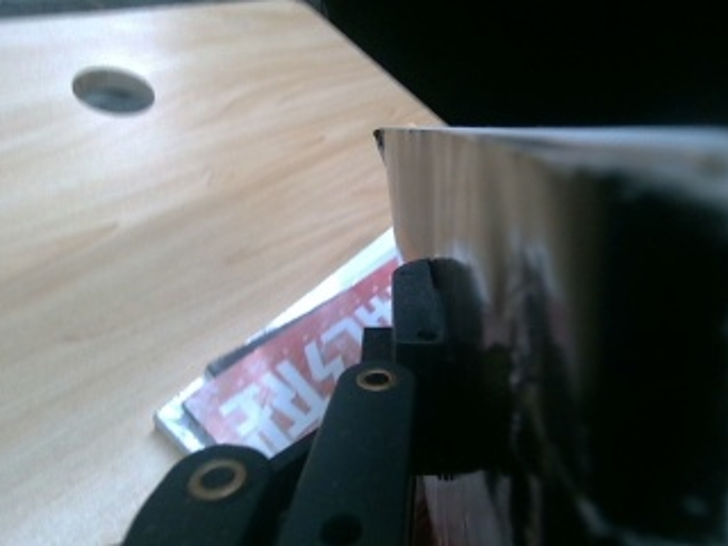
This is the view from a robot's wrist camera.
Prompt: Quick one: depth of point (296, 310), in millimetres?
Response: 276 mm

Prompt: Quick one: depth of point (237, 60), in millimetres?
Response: 421 mm

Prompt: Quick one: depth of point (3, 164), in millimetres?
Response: 287 mm

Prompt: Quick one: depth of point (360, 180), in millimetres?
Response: 387 mm

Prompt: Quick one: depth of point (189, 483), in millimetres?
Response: 59 mm

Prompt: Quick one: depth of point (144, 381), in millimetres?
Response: 244 mm

